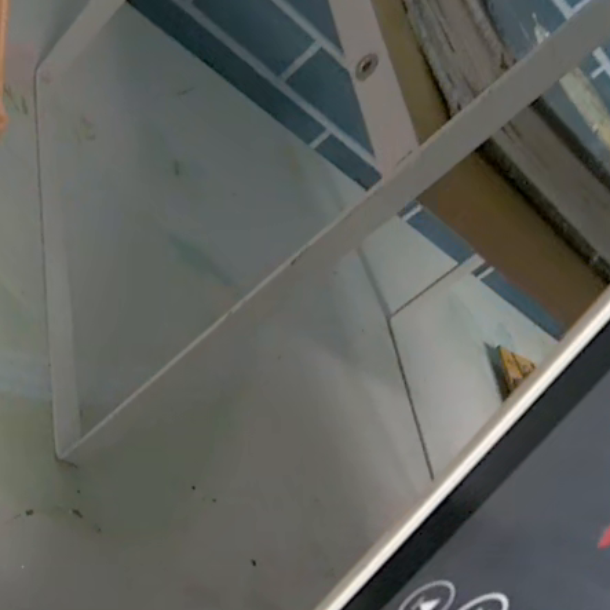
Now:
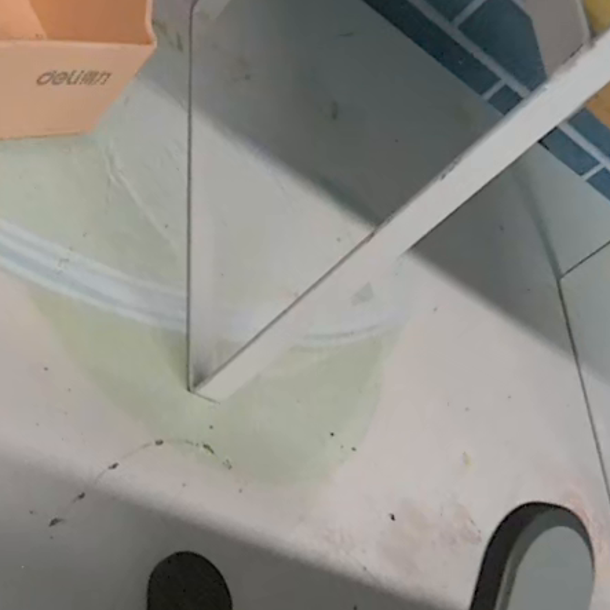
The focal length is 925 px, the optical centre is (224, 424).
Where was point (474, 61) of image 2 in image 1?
[302, 113]
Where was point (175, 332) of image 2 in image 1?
[37, 399]
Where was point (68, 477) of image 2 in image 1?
out of view
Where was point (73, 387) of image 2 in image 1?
out of view
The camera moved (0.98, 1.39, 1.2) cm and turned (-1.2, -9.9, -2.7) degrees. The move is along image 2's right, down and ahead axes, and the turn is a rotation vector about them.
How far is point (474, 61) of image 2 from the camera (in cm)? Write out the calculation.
Same point in image 1: (302, 113)
Lens distortion: small, but non-square pixels can throw off triangulation
Estimated depth ≈ 64.1 cm
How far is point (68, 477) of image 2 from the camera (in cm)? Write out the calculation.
Same point in image 1: out of view, so can't triangulate
Estimated depth ≈ 27.9 cm
